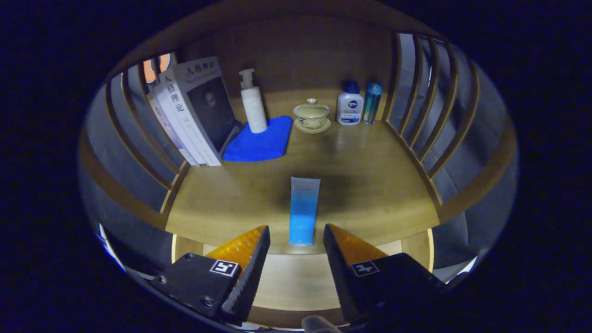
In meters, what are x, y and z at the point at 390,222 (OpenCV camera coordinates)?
(0.139, 0.095, 0.183)

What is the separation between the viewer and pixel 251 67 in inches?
9.52

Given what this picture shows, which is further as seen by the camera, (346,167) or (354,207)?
(346,167)

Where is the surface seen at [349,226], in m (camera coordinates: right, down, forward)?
(0.071, 0.096, 0.191)

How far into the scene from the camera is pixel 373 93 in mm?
274

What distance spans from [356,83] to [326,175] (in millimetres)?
245

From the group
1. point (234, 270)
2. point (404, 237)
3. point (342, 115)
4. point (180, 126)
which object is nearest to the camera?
point (234, 270)

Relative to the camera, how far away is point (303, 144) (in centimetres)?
31.9

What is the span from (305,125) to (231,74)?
0.235 m

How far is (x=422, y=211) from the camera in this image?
0.181 metres

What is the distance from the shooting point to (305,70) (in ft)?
0.849

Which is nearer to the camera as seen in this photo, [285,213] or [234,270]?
[234,270]

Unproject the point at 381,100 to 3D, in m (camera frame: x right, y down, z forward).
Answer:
(0.216, -0.209, 0.308)

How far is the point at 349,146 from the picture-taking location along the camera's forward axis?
0.305 m

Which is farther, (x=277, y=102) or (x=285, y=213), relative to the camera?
(x=277, y=102)

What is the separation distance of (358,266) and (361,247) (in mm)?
33

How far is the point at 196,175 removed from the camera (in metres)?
0.278

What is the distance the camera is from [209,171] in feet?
0.930

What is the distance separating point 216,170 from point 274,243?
21.0 centimetres

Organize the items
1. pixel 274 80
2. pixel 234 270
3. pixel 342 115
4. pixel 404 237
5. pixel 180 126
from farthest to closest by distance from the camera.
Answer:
pixel 342 115, pixel 274 80, pixel 180 126, pixel 404 237, pixel 234 270

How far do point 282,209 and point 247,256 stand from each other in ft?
0.449

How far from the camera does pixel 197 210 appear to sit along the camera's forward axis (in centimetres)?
21.8

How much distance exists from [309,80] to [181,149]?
33.9 centimetres
